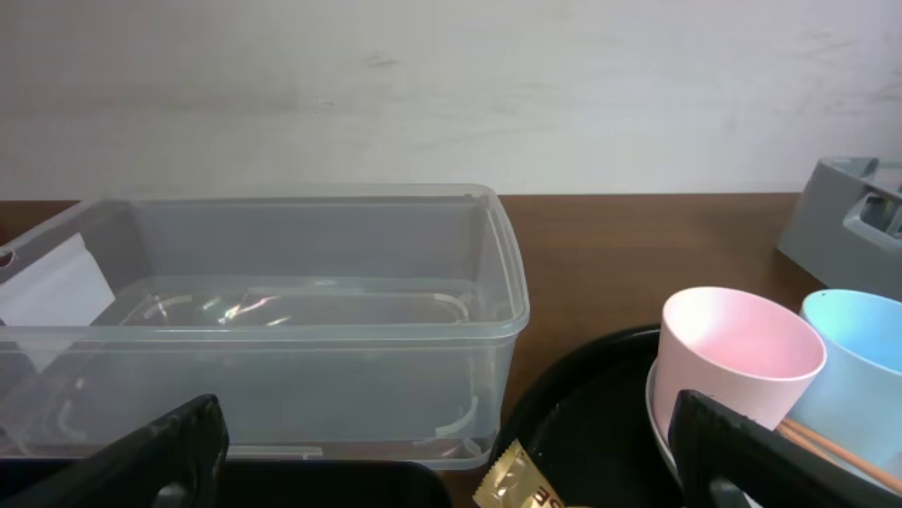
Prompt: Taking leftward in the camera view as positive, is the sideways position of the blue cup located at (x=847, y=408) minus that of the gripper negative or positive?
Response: negative

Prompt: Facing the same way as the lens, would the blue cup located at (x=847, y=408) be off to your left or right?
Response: right

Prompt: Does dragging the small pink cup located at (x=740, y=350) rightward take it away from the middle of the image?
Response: yes

